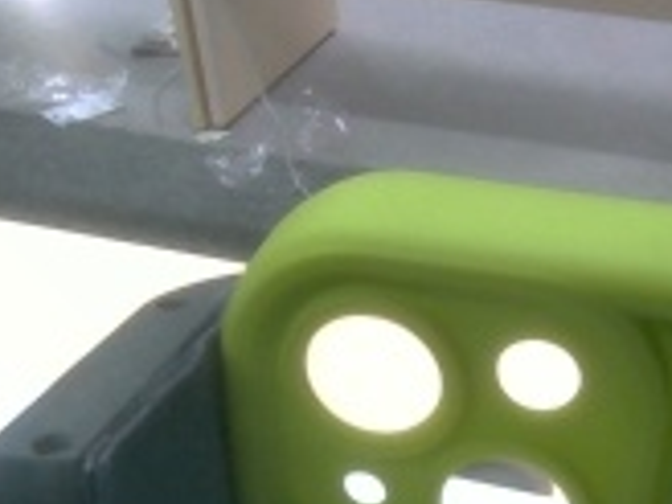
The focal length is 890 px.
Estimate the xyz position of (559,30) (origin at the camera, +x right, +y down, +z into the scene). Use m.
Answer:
(0.545, -0.544, 2.129)

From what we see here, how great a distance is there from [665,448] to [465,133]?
169.2 cm

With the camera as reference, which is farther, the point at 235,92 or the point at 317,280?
the point at 235,92

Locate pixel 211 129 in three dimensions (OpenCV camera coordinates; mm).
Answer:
(-228, -235, 1796)

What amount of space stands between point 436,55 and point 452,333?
202.2cm

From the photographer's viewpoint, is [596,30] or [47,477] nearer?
[47,477]

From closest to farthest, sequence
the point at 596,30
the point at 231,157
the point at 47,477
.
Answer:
1. the point at 47,477
2. the point at 231,157
3. the point at 596,30

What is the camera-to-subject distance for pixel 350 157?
1.672 meters

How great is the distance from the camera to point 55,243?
397 millimetres

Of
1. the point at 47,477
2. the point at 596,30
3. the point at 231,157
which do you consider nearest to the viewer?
the point at 47,477

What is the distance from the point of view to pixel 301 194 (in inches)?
62.33

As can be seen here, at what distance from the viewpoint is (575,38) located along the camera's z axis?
2080 millimetres

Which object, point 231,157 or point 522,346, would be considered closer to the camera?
point 522,346

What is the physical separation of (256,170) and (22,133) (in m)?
0.465

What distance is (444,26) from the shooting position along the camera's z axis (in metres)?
2.167

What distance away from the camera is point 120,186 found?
64.25 inches

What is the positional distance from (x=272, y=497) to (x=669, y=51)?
2146 mm

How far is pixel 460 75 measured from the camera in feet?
6.404

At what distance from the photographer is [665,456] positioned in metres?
0.076

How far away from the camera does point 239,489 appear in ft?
0.298

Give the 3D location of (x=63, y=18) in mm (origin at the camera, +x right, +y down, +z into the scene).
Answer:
(-626, -553, 2290)

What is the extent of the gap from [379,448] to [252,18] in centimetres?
179.8

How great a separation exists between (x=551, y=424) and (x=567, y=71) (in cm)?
197.8
